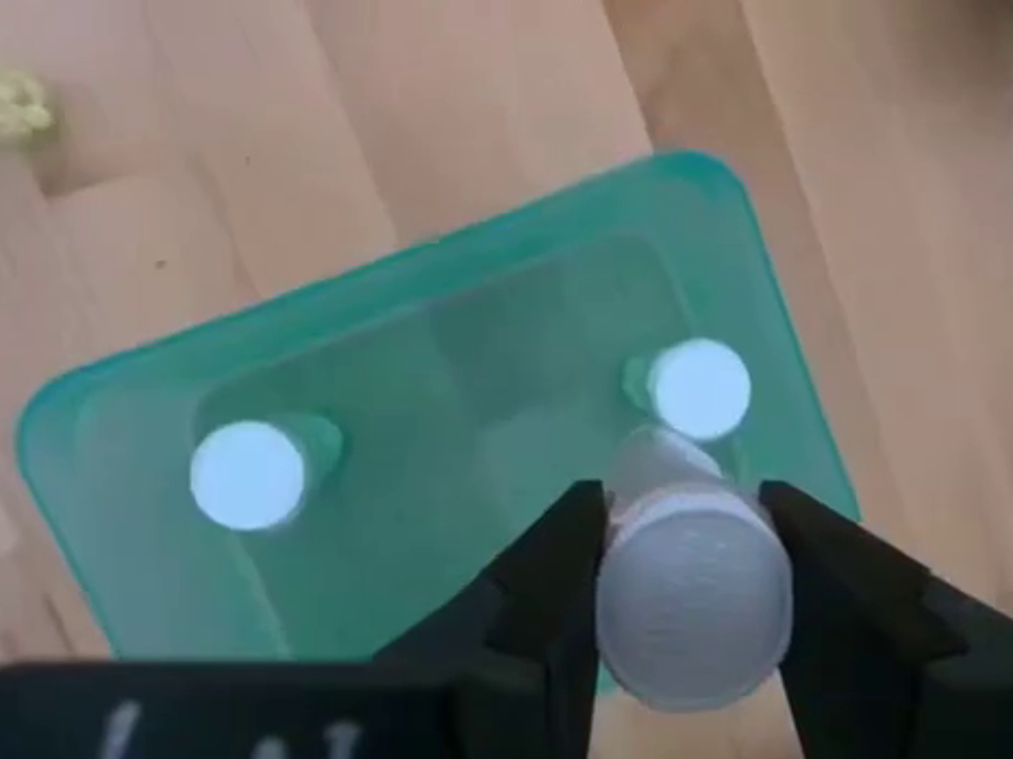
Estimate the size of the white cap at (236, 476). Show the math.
True span ≈ 2.7 cm
Edge pixels: (192, 476), (305, 476)
Span in pixels = 305 − 192 = 113 px
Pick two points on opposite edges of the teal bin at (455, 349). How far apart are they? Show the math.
True span ≈ 25.2 cm
Edge pixels: (77, 577), (787, 322)
Span in pixels = √((787 − 77)² + (577 − 322)²) = 754 px
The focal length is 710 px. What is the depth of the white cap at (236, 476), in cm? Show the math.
Distance = focal length × true span / span in pixels = 710 × 2.7 / 113 = 17.0 cm
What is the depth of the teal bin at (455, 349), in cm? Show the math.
Distance = focal length × true span / span in pixels = 710 × 25.2 / 754 = 23.7 cm
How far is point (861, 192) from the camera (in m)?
0.263
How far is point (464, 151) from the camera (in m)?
0.236
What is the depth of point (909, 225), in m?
0.267
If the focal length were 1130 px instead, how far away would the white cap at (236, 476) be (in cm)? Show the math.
Distance = focal length × true span / span in pixels = 1130 × 2.7 / 113 = 27.0 cm
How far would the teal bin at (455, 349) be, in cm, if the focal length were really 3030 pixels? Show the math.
Distance = focal length × true span / span in pixels = 3030 × 25.2 / 754 = 101.3 cm
